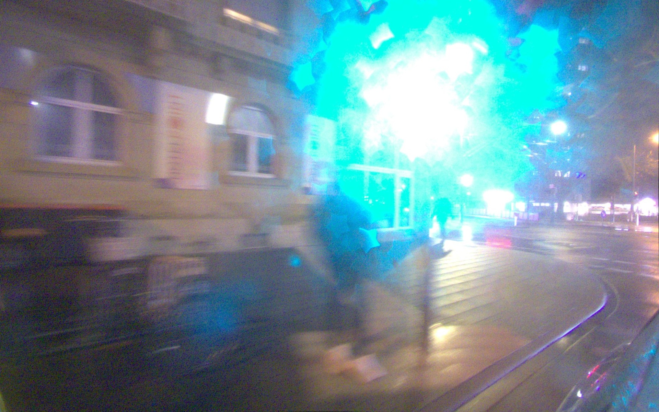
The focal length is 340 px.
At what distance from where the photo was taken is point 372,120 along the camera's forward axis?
3.76m

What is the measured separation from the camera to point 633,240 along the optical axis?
1477 cm

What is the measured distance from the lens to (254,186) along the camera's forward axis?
8.66m

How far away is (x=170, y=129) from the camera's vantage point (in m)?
7.37

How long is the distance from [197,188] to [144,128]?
1594 mm

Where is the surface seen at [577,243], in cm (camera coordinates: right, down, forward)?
(1037, 163, 1401)

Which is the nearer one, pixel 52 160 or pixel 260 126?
pixel 52 160

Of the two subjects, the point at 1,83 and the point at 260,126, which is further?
the point at 260,126

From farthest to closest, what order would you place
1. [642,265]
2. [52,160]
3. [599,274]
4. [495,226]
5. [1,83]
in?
1. [495,226]
2. [642,265]
3. [599,274]
4. [52,160]
5. [1,83]

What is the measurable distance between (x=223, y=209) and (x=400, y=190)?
22.9ft

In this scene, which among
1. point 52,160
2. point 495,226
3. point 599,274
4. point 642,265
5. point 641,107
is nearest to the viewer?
point 52,160

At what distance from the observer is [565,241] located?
14858 mm

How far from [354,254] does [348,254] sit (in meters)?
0.15

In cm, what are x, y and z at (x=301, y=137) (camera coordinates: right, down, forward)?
(-65, -176, 957)

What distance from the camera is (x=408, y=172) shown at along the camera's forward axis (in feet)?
42.7

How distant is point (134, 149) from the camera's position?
22.8 feet

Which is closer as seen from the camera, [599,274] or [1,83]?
[1,83]

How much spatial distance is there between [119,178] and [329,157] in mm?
5494

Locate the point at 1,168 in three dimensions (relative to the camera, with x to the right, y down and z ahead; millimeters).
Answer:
(-5429, -535, 5709)

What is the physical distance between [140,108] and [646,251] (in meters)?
15.9

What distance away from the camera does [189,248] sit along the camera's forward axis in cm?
769

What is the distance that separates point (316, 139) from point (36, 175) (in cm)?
635

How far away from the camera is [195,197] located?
7742 millimetres
